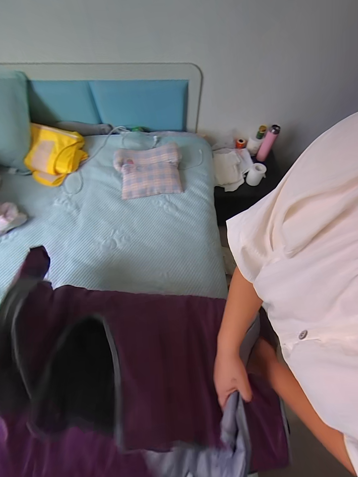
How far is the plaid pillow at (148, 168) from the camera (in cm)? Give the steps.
Endpoints: (113, 166), (181, 158)
True span: about 34.0 cm
Span in the image = sqrt((181 - 113)^2 + (166 - 158)^2) = 68 px
Focal length: about 190 px
Distance = focal length * true span / span in the image = 190 * 34.0 / 68 = 95.0 cm
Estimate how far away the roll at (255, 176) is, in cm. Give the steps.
Endpoints: (262, 163), (249, 185)
True span: about 15.0 cm
Span in the image = sqrt((262 - 249)^2 + (185 - 163)^2) = 26 px
Distance = focal length * true span / span in the image = 190 * 15.0 / 26 = 109.6 cm
